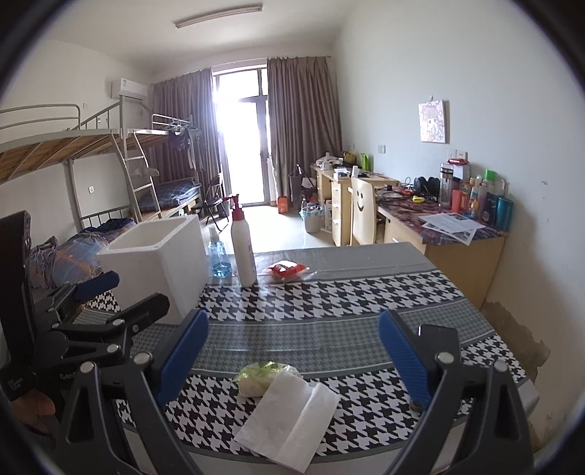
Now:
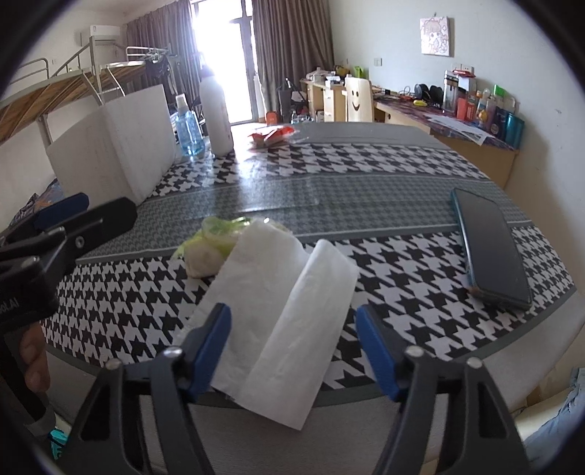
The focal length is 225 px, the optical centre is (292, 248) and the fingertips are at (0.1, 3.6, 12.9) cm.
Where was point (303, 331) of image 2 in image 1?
[307, 430]
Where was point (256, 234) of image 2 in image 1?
[282, 378]
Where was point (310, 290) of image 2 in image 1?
[311, 410]
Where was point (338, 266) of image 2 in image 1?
[327, 397]
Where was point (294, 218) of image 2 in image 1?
[304, 360]
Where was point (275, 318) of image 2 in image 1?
[293, 423]
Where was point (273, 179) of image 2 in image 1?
[289, 322]
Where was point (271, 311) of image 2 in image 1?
[290, 418]
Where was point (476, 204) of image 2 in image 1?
[436, 336]
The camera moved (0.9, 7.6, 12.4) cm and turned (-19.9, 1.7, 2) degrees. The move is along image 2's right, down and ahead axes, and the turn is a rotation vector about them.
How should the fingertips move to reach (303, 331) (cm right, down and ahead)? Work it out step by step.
Same point in image 1: (307, 430)
Lens distortion: too large to triangulate
Estimated depth: about 10.9 cm
Right of the camera: about 0.6 cm
Down from the camera: about 4.2 cm
Offset = (right, down, depth) - fingertips = (0.6, 4.2, 10.9) - (0.1, 3.6, 12.9) = (0.5, 0.6, -2.0) cm
Would closing now pinch that exact spot? yes
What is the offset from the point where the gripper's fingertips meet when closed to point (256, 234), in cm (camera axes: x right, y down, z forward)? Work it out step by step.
Same point in image 1: (282, 378)
Lens distortion: too large to triangulate
Estimated depth: about 15.0 cm
Right of the camera = (x - centre x) * depth / focal length = (256 - 292) * 15.0 / 225 = -2.4 cm
Down from the camera = (y - centre y) * depth / focal length = (234 - 248) * 15.0 / 225 = -0.9 cm
Offset = (right, down, depth) - fingertips = (-2.4, -0.9, 15.0) - (0.1, 3.6, 12.9) = (-2.5, -4.5, 2.1) cm
Would closing now pinch that exact spot? no
